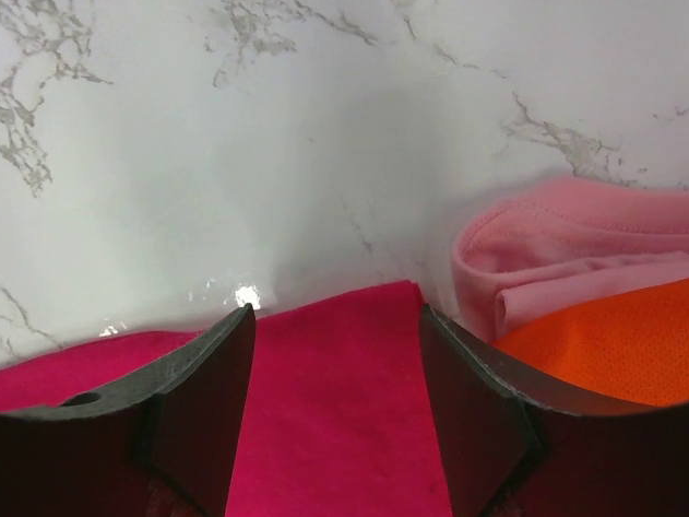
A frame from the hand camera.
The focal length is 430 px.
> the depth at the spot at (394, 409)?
about 17.4 cm
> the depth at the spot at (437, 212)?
about 15.9 cm
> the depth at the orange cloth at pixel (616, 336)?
about 12.0 cm
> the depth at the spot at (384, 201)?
about 16.0 cm
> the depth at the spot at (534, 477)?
about 6.3 cm
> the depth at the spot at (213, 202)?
about 16.6 cm
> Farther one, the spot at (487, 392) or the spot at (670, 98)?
the spot at (670, 98)
